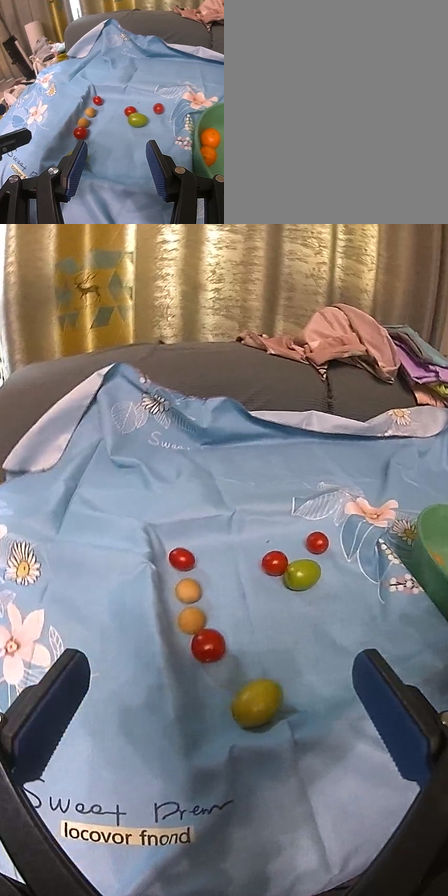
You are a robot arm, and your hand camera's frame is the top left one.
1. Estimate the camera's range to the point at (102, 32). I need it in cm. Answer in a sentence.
Seen from the camera, the point at (102, 32) lies at a depth of 59.9 cm.
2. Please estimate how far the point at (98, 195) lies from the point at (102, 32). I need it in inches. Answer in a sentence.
From the point at (98, 195) to the point at (102, 32) it is 25.4 in.
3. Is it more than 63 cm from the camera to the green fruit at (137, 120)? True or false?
False.
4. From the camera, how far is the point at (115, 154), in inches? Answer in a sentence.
The depth of the point at (115, 154) is 11.2 in.
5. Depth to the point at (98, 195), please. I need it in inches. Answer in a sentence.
The point at (98, 195) is at a depth of 7.9 in.
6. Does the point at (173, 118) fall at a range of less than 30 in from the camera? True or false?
True.
